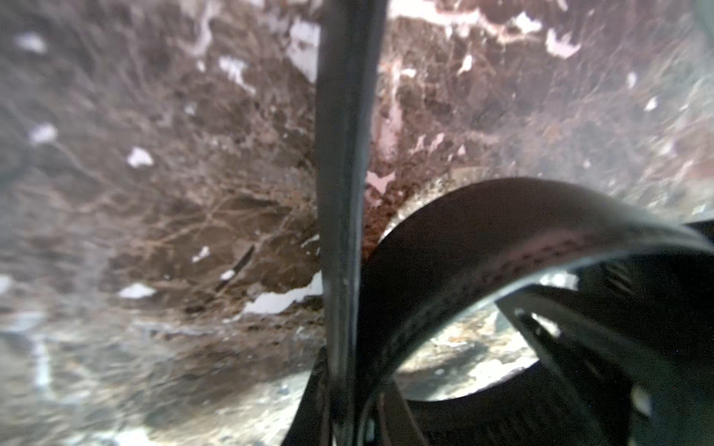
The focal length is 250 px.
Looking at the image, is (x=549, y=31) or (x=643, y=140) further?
(x=643, y=140)

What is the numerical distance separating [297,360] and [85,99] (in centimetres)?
9.2

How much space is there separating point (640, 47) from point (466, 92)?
0.323 feet

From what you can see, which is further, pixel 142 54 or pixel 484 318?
pixel 484 318

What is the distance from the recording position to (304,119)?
71 mm

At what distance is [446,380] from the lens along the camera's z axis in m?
0.134

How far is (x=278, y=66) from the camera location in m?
0.065

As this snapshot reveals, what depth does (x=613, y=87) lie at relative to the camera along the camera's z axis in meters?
0.115

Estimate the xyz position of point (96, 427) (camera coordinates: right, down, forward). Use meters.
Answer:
(-0.076, 0.058, 0.075)

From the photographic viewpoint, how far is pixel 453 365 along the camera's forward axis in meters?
0.132

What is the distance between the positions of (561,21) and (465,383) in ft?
0.539

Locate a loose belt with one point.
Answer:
(342,174)

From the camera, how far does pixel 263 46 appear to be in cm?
6.2

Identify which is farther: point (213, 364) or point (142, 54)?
point (213, 364)

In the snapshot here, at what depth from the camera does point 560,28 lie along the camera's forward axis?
0.095 meters

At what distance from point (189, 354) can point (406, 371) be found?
9.2 centimetres

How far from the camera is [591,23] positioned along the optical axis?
100mm

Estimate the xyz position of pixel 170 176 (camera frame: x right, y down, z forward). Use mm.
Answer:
(-45, -10, 63)
